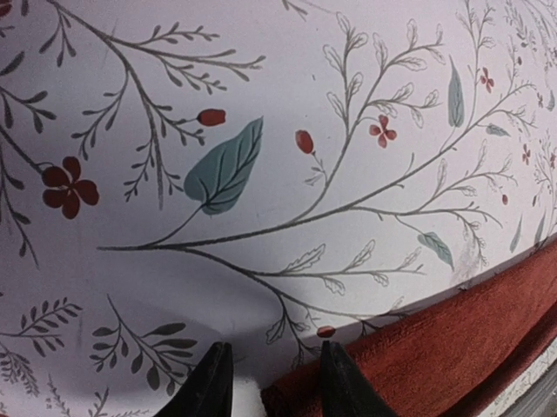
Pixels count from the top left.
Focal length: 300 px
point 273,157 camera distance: 0.093 metres.
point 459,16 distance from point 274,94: 0.119 metres.
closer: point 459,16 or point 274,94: Point 274,94.
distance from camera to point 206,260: 0.090 metres.
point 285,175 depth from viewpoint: 0.094 metres.
